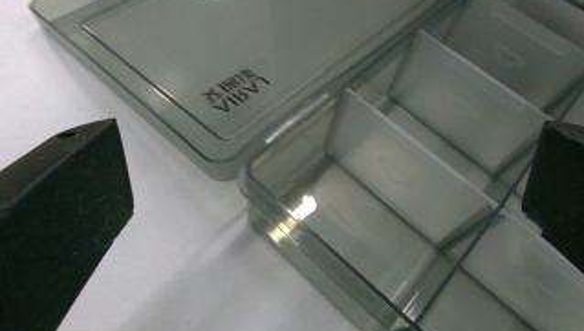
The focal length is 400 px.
The image puts the lid at column 260, row 30 at a depth of 209 mm.
Measured from the camera, the farther of point column 467, row 127 and point column 522, row 313 is point column 467, row 127.
For point column 508, row 326 versus point column 577, row 8, the deeper object is point column 577, row 8.
The range from the camera to point column 458, row 26 is 198 mm.
Out of point column 493, row 154 and point column 310, row 106, closest to the camera is point column 310, row 106.
Between the lid at column 260, row 30 and point column 577, row 8, the distance is 160 mm.
The distance from point column 467, row 127 to point column 508, row 326 is 81 mm.
